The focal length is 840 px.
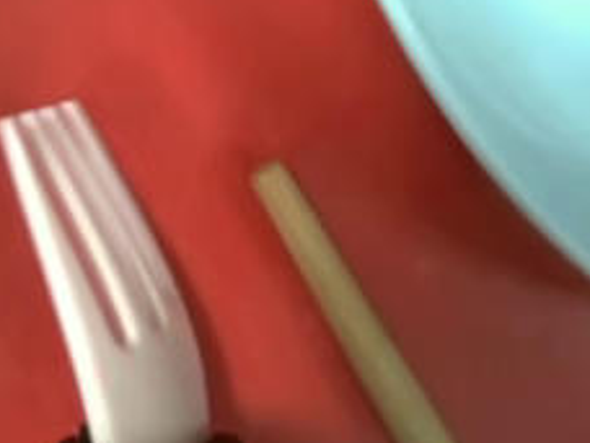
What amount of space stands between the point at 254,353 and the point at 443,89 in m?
0.04

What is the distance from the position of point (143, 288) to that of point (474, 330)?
0.04 meters

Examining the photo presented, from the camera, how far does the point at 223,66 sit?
9.5 cm

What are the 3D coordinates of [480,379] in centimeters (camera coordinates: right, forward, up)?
(2.3, 11.2, -2.0)

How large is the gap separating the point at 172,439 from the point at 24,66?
0.145ft

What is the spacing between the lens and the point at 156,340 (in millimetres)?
94

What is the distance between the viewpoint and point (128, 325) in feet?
0.30

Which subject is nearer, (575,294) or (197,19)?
(197,19)

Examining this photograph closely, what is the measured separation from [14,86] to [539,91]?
2.33 inches

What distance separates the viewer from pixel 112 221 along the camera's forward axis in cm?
9.2

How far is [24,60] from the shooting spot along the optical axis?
0.09 m

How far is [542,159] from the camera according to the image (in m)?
0.10

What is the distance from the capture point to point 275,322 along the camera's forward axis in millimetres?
103

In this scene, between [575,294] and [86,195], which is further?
[575,294]

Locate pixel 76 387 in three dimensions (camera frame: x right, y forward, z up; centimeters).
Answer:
(-2.6, 9.9, -2.0)

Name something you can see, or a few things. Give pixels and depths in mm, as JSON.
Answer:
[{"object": "white fork", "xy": [102, 299], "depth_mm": 92}]

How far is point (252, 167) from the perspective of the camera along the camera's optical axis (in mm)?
98
